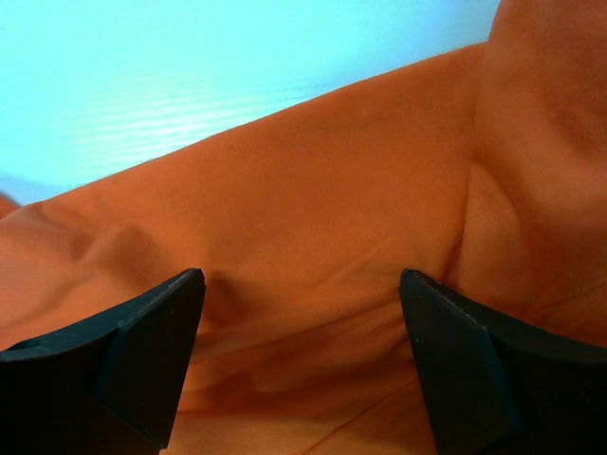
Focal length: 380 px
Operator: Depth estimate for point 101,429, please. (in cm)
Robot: around 7.7 cm
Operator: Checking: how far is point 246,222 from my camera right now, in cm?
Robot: around 14.6 cm
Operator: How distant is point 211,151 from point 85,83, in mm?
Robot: around 72 mm
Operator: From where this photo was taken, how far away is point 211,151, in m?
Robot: around 0.150 m
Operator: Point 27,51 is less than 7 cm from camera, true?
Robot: no
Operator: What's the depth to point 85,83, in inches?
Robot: around 6.6 in
